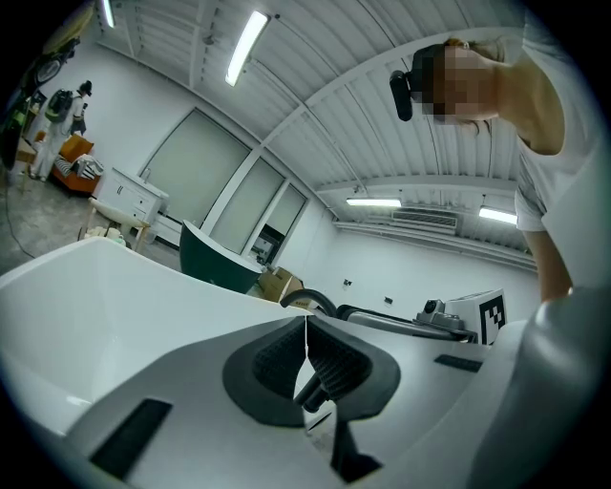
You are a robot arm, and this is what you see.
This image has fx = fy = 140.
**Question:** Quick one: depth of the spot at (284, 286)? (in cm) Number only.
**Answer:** 245.5

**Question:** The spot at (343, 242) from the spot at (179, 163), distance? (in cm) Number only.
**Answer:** 445.3

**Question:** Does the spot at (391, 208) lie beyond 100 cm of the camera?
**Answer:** yep

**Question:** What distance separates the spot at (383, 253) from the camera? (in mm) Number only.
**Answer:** 3292

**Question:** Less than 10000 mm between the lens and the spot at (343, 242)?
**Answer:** yep

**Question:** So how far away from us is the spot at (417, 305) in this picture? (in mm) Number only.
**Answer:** 2347

